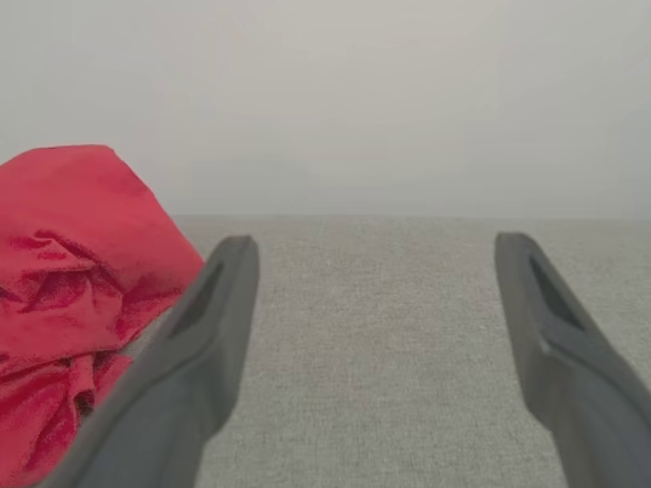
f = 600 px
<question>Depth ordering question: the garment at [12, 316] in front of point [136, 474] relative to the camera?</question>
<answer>no</answer>
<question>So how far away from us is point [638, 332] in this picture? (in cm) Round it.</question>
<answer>35 centimeters.</answer>
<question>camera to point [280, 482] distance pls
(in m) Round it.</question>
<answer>Depth: 0.28 meters.</answer>
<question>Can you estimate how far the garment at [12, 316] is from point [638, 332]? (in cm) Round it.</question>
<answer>Approximately 33 centimeters.</answer>
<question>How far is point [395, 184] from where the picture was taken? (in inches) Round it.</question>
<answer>Estimated at 29 inches.</answer>
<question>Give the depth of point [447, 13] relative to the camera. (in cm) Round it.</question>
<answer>That's 62 centimeters.</answer>
